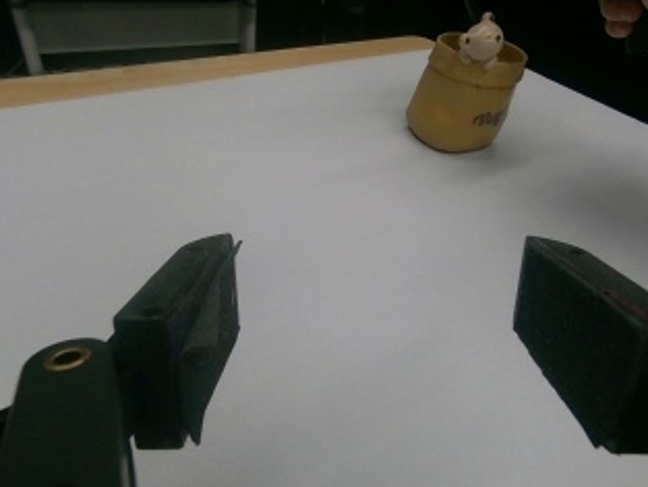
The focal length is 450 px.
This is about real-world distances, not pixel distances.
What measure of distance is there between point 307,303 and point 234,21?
1668 millimetres

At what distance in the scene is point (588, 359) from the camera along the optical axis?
0.249ft

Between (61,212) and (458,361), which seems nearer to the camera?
(458,361)

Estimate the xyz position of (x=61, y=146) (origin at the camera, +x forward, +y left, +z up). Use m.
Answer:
(0.309, 0.179, 0.066)

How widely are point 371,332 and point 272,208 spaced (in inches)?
4.33

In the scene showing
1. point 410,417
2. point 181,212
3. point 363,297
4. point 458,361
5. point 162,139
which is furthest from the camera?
point 162,139

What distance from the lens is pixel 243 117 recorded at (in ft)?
1.245

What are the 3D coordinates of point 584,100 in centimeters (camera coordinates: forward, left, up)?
(53.6, -31.7, 17.4)

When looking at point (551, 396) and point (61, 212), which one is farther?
point (61, 212)

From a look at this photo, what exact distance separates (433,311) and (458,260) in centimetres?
5.2

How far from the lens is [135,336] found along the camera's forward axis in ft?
0.217

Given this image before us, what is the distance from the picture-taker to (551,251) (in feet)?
0.286

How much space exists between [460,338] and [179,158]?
0.223 meters

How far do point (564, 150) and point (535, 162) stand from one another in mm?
52

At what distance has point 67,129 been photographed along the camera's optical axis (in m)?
0.324

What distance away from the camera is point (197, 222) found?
0.891 ft

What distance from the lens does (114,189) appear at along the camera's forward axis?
283 mm

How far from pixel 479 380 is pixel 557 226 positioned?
0.166m

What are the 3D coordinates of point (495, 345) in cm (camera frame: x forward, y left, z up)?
(23.4, -9.0, -5.3)

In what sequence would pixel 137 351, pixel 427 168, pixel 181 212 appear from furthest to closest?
pixel 427 168 > pixel 181 212 > pixel 137 351

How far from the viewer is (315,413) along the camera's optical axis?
191 millimetres

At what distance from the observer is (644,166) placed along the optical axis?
42.3 centimetres
